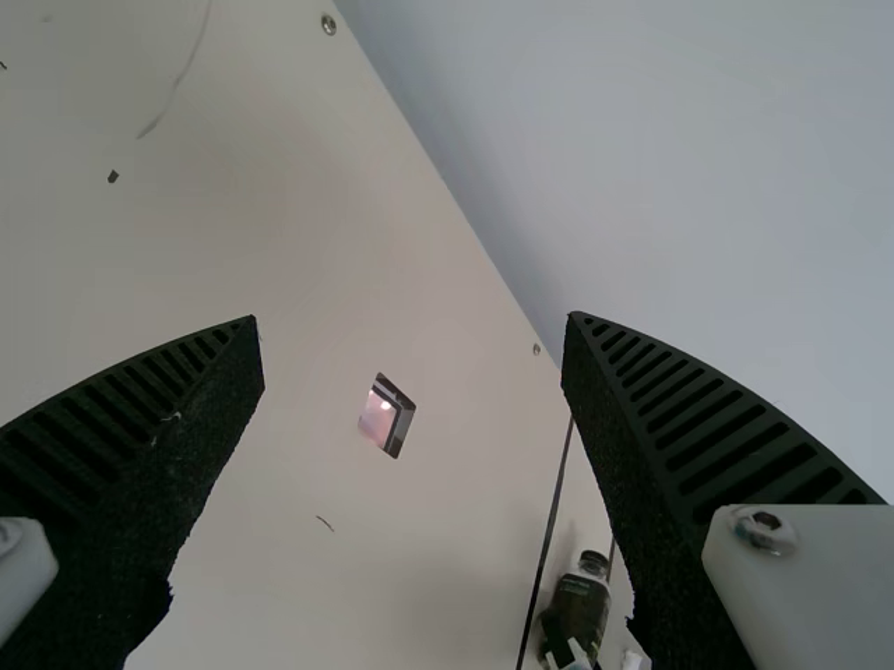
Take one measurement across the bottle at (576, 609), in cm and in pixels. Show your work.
Actual span ~ 7.5 cm
Edge pixels: (545, 609), (608, 609)
Span in the image = 608 - 545 = 63 px
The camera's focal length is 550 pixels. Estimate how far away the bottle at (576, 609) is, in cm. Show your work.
Depth = focal length * actual span / span in the image = 550 * 7.5 / 63 = 65.5 cm
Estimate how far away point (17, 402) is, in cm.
24.1
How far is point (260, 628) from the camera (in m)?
0.345
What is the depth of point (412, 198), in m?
0.484
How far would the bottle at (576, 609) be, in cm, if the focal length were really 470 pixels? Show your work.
Depth = focal length * actual span / span in the image = 470 * 7.5 / 63 = 56.0 cm
